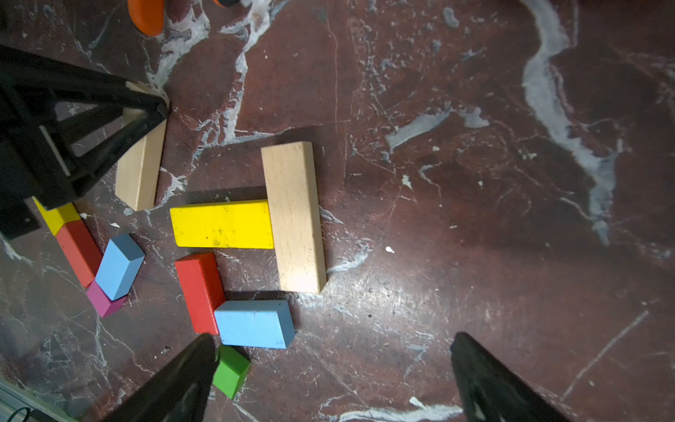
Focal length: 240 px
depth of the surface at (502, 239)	12.9 cm
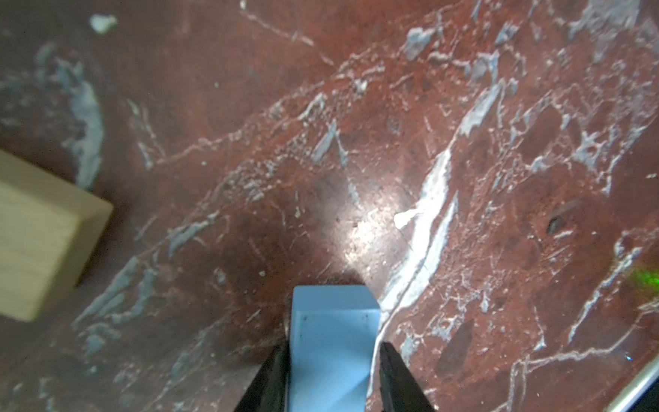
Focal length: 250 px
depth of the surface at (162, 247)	7.9 cm
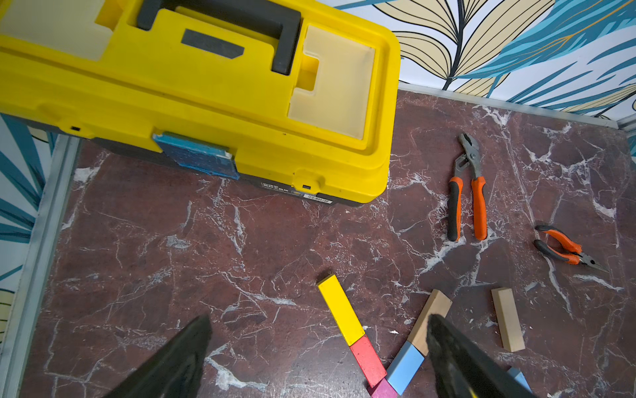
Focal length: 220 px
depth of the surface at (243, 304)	31.4 cm
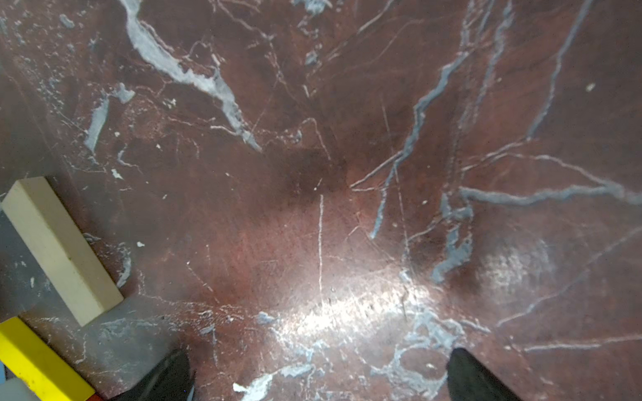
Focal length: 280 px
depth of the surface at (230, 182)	13.9 cm
